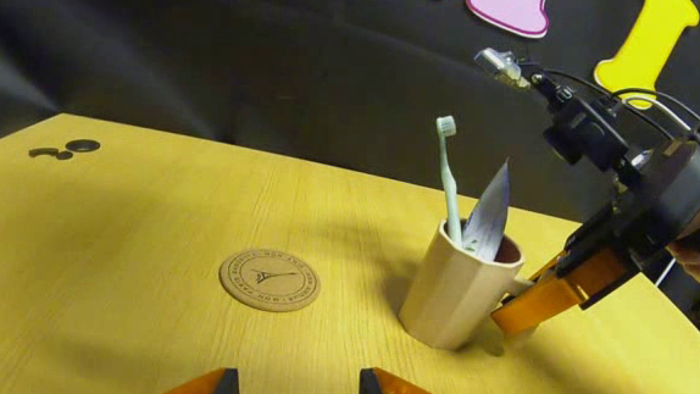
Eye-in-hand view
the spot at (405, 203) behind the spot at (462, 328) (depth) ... 0.323 m.
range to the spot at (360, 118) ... 0.622 m.
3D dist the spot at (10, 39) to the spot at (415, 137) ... 0.746 m.
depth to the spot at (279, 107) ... 0.616 m.
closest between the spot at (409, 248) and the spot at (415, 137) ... The spot at (409, 248).
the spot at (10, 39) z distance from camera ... 0.425 m.
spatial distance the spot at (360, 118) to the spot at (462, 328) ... 0.424 m.
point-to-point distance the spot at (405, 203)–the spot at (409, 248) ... 0.154 m.
